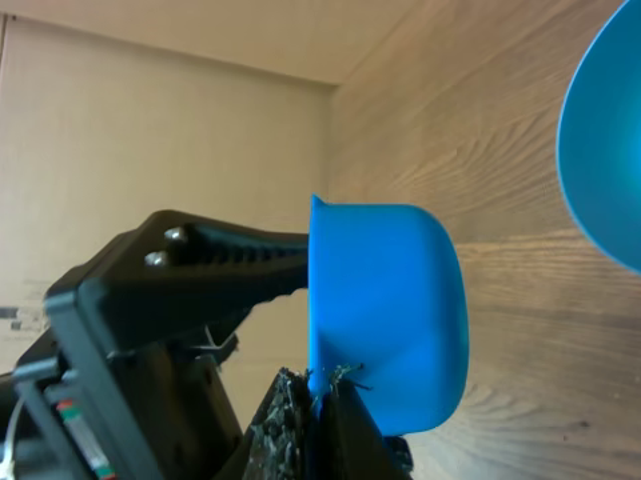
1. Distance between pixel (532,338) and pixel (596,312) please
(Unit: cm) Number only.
7.5
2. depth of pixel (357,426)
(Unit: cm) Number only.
6.8
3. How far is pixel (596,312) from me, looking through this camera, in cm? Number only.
35.5
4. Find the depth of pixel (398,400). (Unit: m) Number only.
0.116
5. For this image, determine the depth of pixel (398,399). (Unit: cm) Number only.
11.6
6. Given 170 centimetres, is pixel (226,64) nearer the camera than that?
yes
